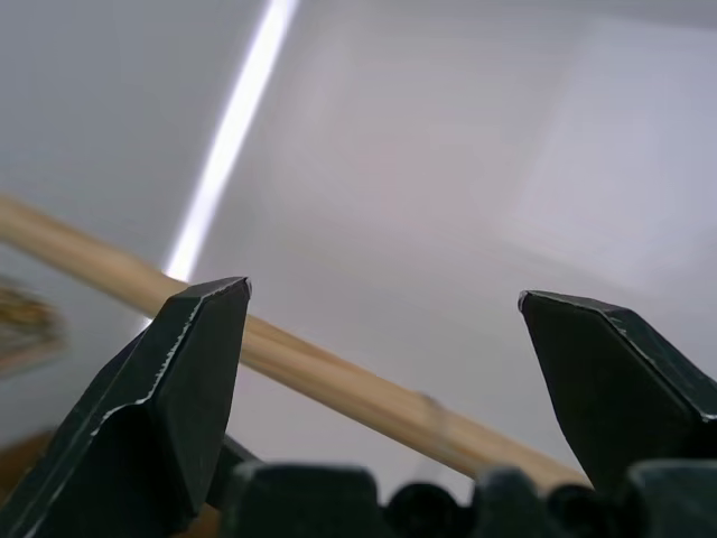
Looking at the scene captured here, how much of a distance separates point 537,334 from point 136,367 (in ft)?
0.26

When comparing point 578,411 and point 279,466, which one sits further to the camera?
point 578,411

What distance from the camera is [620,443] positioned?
68mm

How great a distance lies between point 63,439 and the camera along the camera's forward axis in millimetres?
55

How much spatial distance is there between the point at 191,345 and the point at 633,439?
6.9 centimetres

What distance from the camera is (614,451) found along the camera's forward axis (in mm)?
69

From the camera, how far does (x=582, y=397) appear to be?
0.08 metres

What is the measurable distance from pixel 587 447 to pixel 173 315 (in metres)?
0.07

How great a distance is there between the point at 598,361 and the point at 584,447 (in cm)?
1.6

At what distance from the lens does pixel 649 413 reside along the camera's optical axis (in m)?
0.06

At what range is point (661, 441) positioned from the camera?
6.2cm

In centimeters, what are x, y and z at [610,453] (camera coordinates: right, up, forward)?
(4.1, -3.0, 7.0)

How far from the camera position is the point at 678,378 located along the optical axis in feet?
0.20

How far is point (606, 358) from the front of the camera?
0.237 ft

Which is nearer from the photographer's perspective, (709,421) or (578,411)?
(709,421)

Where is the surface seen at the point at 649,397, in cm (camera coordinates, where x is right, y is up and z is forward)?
(4.3, -1.9, 6.4)

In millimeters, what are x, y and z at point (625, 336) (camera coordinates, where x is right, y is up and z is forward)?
(43, -11, 70)

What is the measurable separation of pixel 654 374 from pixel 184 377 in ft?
0.23

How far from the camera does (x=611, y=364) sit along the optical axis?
71 mm
